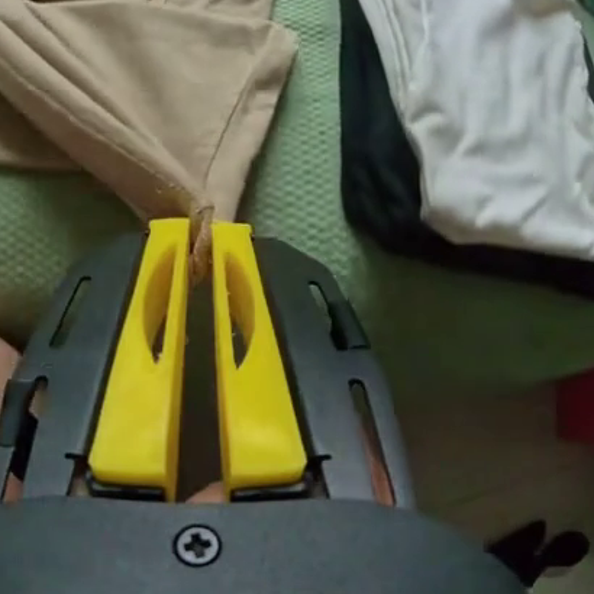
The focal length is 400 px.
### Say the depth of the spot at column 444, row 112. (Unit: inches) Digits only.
9.2

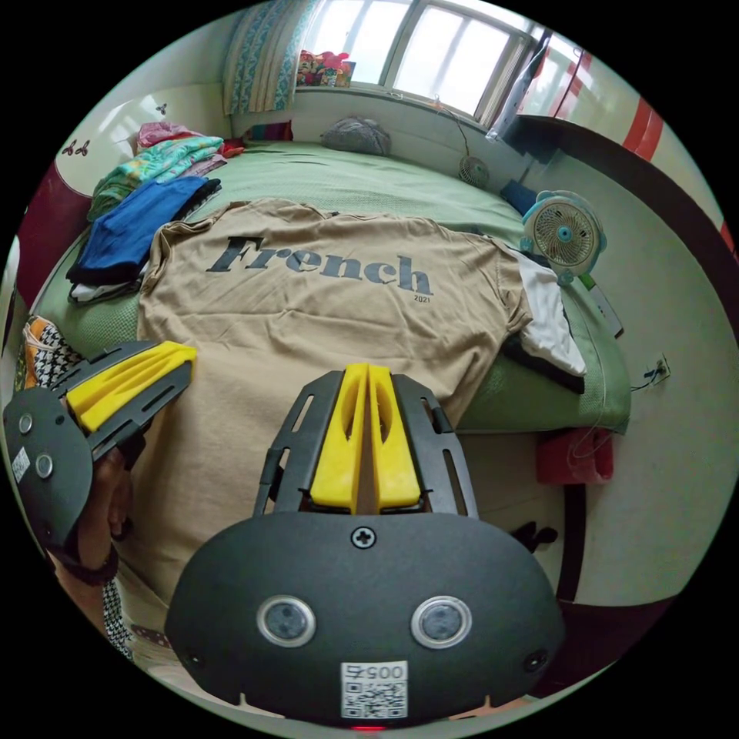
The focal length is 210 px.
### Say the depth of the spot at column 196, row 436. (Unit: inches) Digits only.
6.9

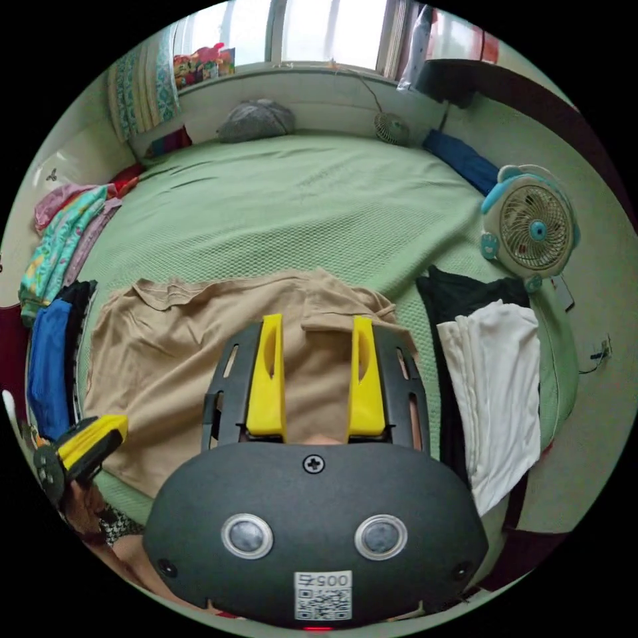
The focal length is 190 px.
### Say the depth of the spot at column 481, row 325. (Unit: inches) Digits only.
7.6

